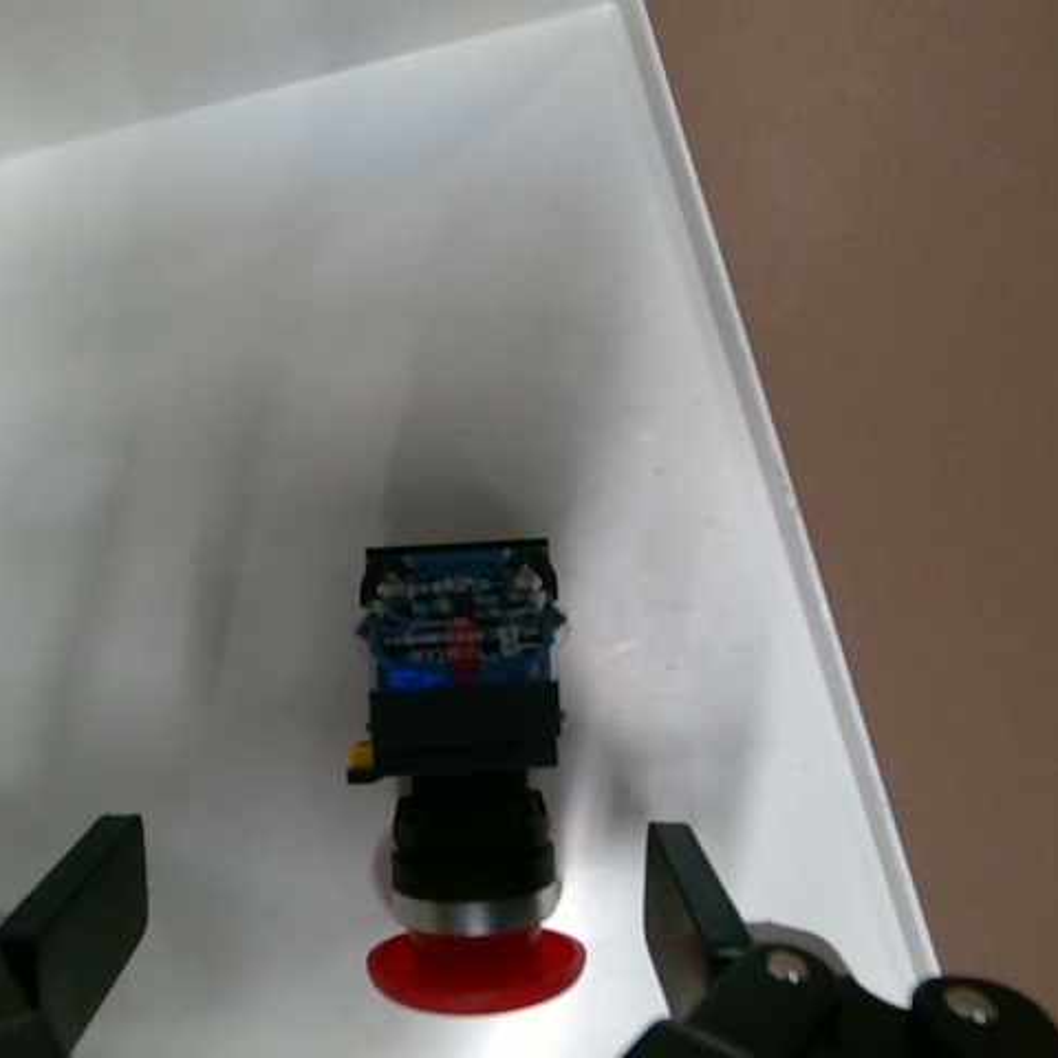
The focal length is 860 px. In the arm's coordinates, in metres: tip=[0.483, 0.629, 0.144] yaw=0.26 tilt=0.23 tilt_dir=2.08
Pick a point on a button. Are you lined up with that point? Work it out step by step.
Button: pixel (459, 728)
Going straight down, the gripper lands at: (403, 842)
Offset right in the picture ≈ 0.012 m
Offset up in the picture ≈ 0.024 m
Picture right, in the arm's axes = (cos(yaw), sin(yaw)) = (cos(0.26), sin(0.26)) = (0.966, 0.257)
Picture up, in the arm's axes = (-sin(yaw), cos(yaw)) = (-0.257, 0.966)
Move = offset right × picture right + offset up × picture up = 0.012 × (0.966, 0.257) + 0.024 × (-0.257, 0.966) = (0.005, 0.026) m
Target = tip + move = (0.483, 0.629) + (0.005, 0.026) = (0.488, 0.655) m
Length of the move = √(0.005² + 0.026²) = 0.026 m
Lined up (within 0.02 m)? 0.026 ≥ 0.02, so no
